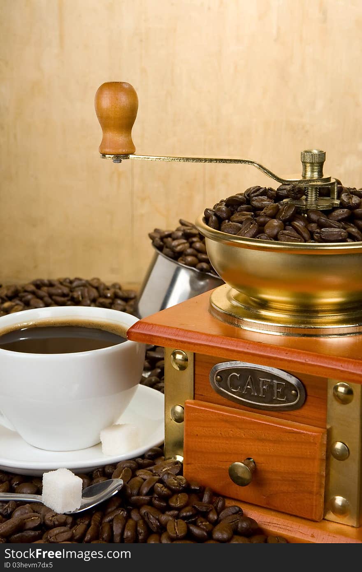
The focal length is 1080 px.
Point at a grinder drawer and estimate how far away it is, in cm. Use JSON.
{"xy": [268, 452], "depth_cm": 51.0}
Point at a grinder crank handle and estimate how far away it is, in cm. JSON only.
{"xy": [123, 146], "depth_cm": 54.5}
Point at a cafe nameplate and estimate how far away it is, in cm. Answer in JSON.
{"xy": [258, 385], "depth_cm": 50.7}
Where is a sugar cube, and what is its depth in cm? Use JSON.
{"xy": [61, 491], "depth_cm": 50.5}
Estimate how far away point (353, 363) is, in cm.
47.1
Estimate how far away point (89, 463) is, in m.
0.539
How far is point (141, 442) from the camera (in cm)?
56.5
